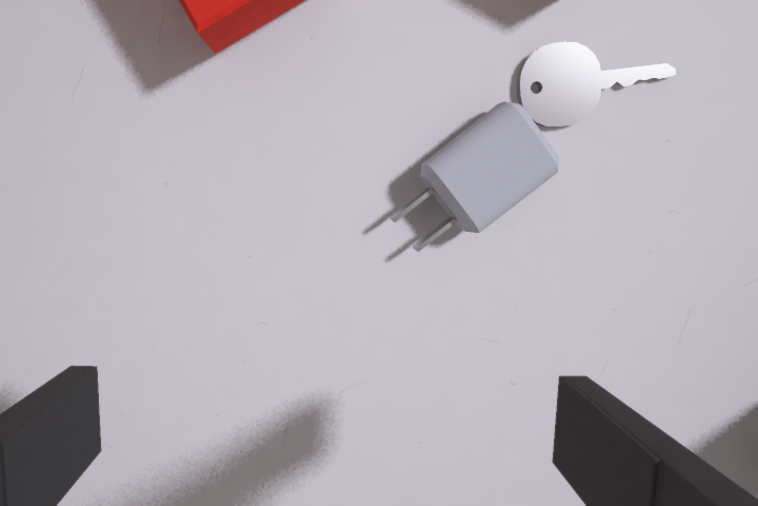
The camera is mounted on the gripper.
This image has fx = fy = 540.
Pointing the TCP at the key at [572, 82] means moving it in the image up.
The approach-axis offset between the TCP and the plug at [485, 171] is 5.5 cm.
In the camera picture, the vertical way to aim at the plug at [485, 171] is up.
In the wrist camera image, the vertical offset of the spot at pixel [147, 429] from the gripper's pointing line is 4.0 cm down.
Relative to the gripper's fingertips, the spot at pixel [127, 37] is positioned 6.7 cm left, 10.1 cm up and 6.9 cm forward.
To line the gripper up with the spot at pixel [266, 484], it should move 2.2 cm left and 6.2 cm down.
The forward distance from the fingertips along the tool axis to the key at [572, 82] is 7.0 cm.
